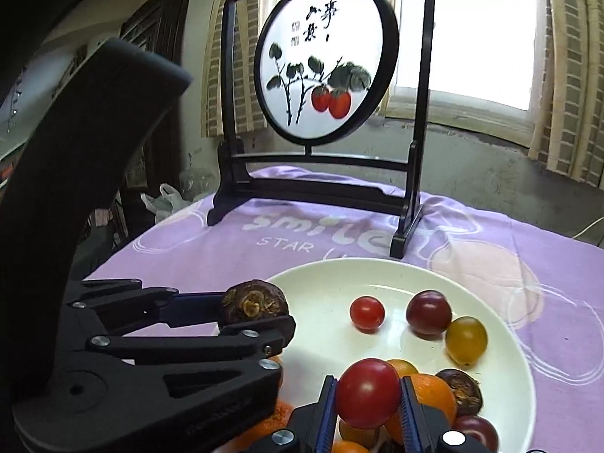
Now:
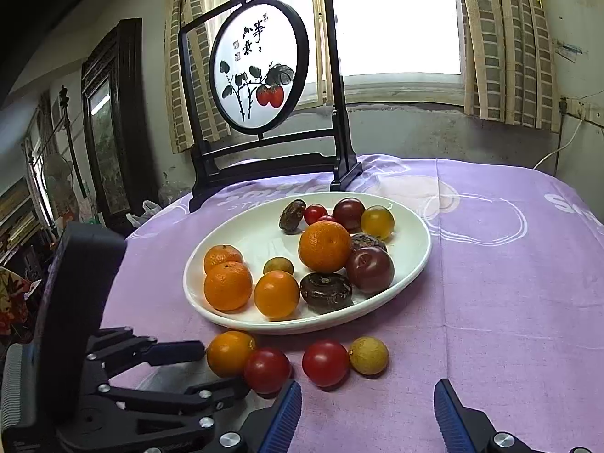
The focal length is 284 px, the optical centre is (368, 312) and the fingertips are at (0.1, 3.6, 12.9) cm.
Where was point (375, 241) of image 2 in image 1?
[470, 382]
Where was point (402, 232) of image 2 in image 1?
[492, 355]
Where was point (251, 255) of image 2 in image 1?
[298, 336]
